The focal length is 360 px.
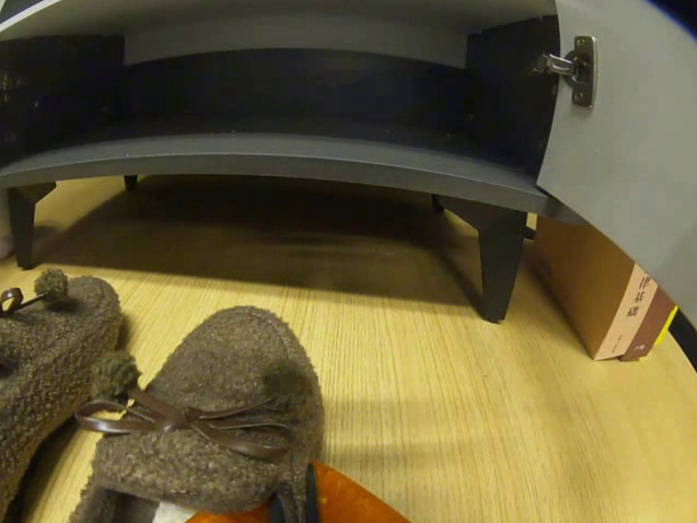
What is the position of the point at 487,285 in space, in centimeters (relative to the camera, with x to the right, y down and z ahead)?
(11.9, 1.9, 28.1)

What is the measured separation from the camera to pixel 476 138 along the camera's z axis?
0.372m

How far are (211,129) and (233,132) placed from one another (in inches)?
1.21

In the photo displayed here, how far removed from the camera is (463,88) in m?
0.388

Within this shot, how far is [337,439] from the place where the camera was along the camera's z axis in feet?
0.561

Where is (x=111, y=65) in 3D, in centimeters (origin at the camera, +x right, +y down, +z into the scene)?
(-29.6, -32.2, 32.1)

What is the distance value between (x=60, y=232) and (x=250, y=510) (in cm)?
42.7

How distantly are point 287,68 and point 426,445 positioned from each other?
462 millimetres

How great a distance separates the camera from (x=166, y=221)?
14.25 inches

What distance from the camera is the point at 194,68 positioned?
1.195 feet

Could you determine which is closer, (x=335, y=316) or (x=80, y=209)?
(x=335, y=316)

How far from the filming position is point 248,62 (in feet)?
1.206

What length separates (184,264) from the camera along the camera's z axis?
29.4 centimetres

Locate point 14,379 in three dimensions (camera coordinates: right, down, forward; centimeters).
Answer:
(-15.4, 5.7, 9.8)

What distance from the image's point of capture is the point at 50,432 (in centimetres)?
11.3

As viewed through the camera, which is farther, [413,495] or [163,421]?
[413,495]

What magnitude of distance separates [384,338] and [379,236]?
0.162m

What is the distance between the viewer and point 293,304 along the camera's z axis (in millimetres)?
267

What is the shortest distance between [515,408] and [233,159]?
26.0 centimetres

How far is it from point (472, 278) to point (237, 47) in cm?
41.3

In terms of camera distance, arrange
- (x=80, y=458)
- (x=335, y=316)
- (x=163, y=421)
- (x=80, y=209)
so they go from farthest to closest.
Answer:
1. (x=80, y=209)
2. (x=335, y=316)
3. (x=80, y=458)
4. (x=163, y=421)

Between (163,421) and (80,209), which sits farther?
(80,209)

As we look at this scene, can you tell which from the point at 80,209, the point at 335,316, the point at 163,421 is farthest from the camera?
the point at 80,209
